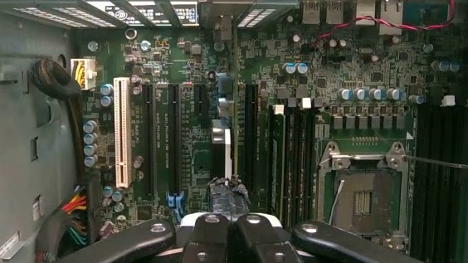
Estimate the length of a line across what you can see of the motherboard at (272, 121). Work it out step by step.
Physical size ≈ 27.7 cm
Opposite edges: (83, 111), (419, 129)
Apparent size = √((419 - 83)² + (129 - 111)²) = 336 px
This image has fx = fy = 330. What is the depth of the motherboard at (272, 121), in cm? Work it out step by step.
Distance from the camera = focal length · physical size / apparent size = 330 · 27.7 / 336 = 27.2 cm
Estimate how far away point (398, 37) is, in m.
0.263
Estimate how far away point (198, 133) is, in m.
0.267
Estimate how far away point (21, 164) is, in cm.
19.1
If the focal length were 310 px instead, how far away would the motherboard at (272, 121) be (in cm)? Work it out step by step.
Distance from the camera = focal length · physical size / apparent size = 310 · 27.7 / 336 = 25.6 cm
